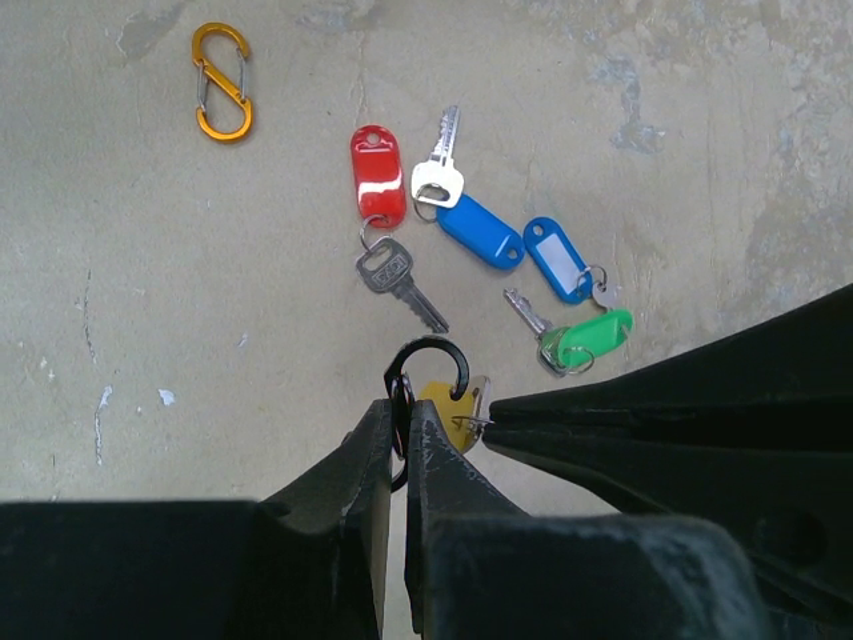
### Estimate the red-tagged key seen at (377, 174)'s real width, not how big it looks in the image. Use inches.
I'd put it at 0.9 inches.

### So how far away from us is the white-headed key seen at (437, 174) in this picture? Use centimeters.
The white-headed key seen at (437, 174) sits about 24.7 centimeters away.

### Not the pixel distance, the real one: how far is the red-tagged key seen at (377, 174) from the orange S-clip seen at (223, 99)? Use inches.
Looks like 2.9 inches.

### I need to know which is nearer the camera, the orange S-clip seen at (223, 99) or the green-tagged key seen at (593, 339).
Closer: the orange S-clip

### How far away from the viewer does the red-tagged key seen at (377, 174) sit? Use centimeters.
Maybe 23.7 centimeters.

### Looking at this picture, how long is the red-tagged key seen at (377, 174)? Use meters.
I make the red-tagged key seen at (377, 174) about 0.049 meters.

